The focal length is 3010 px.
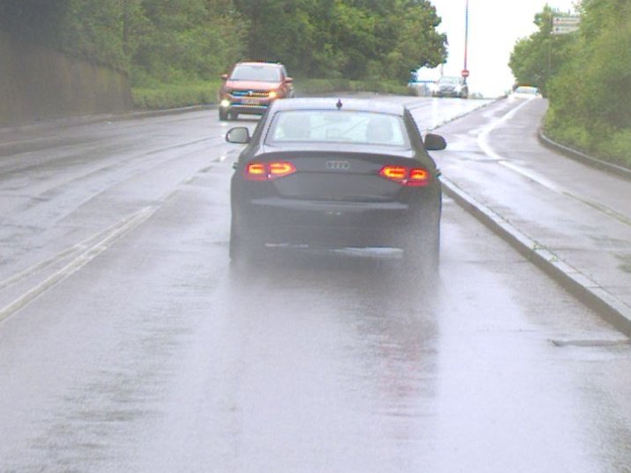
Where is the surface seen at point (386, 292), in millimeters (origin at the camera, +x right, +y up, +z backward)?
(557, -435, -23489)

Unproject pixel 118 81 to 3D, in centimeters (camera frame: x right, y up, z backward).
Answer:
(-478, 376, -7311)

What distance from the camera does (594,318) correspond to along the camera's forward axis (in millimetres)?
20292

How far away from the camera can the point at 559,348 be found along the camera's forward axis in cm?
1761

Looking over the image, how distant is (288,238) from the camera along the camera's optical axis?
945 inches

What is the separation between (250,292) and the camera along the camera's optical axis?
21.7 m

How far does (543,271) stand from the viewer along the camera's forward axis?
80.7ft

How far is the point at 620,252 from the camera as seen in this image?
25622mm

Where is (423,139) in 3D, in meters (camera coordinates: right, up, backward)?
(0.85, 0.76, -23.78)

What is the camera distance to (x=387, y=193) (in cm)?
2370

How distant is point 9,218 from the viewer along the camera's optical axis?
2969cm

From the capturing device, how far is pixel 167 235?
27.9m
